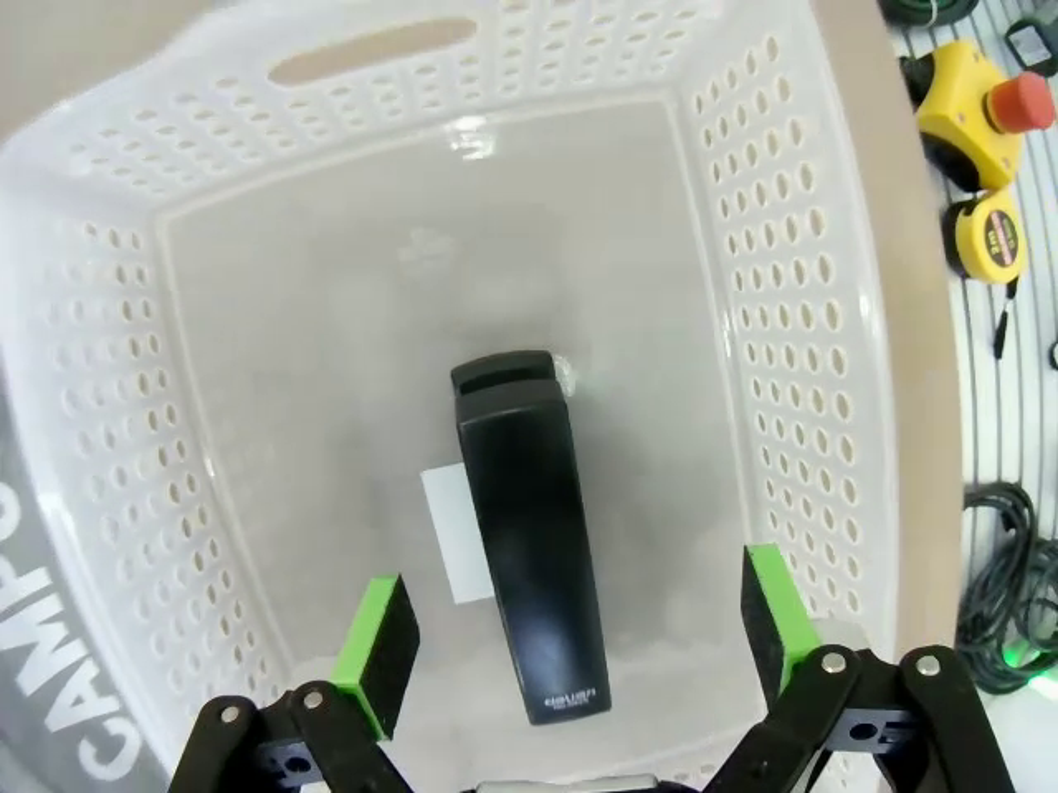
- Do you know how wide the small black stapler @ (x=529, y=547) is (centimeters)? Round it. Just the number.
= 3
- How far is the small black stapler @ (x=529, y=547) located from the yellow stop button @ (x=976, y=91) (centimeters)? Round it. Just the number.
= 39
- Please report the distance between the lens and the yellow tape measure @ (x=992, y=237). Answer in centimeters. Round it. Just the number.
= 30
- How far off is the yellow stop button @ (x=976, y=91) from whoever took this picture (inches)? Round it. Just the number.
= 11
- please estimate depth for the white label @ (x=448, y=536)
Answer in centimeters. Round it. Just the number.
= 20
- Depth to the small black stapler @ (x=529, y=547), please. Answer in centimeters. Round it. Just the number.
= 16
